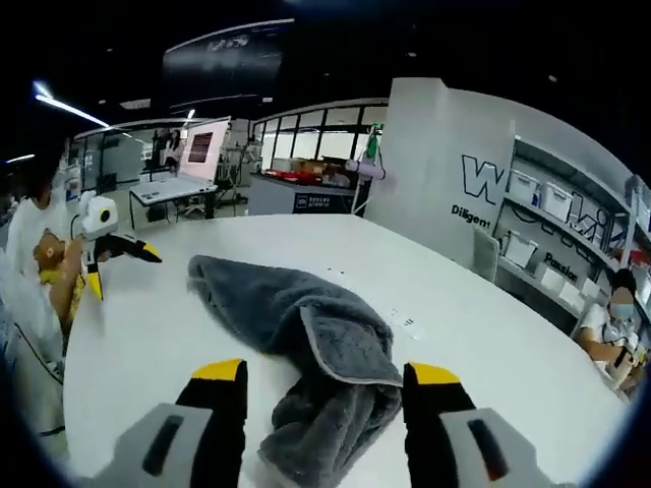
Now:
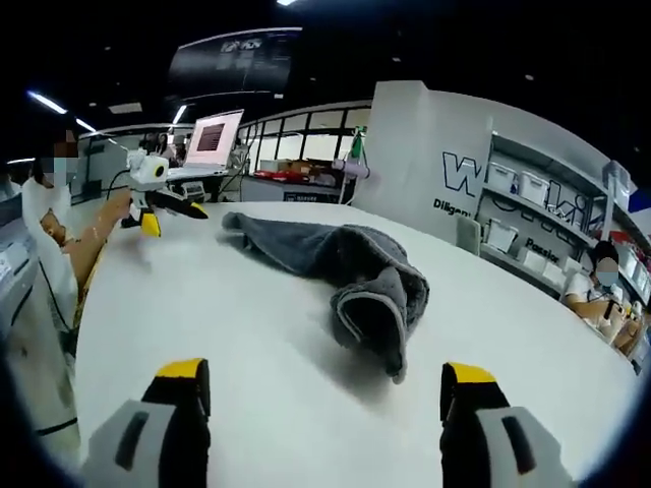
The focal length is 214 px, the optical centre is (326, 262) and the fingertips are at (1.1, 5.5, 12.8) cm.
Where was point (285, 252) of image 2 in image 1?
[245, 317]
